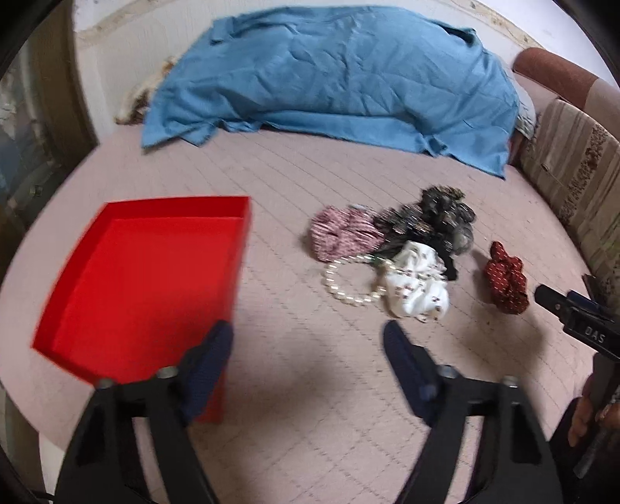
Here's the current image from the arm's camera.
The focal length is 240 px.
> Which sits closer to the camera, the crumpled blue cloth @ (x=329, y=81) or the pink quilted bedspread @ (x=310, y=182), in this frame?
the pink quilted bedspread
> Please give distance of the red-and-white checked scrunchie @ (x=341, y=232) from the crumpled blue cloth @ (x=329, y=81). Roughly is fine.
~39 centimeters
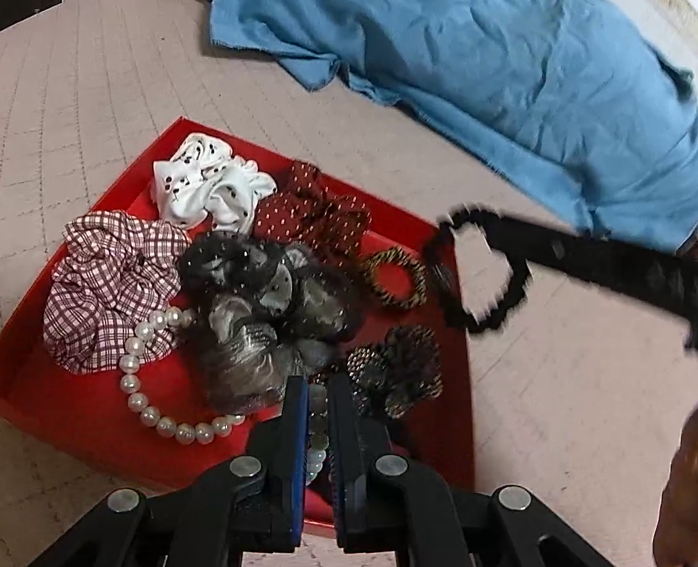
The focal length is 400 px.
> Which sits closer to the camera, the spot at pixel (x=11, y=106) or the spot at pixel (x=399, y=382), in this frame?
the spot at pixel (x=399, y=382)
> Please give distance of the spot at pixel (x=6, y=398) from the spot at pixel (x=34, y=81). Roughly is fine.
~35 centimeters
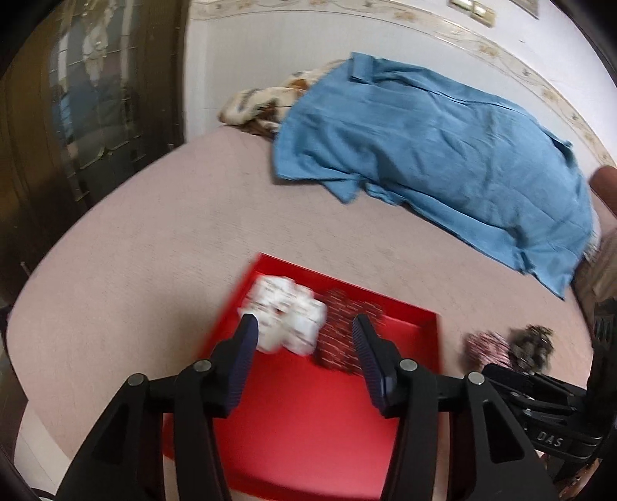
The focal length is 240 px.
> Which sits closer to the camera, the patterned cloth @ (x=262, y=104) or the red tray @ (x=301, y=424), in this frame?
the red tray
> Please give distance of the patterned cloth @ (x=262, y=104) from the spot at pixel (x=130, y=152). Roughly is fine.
~57 centimeters
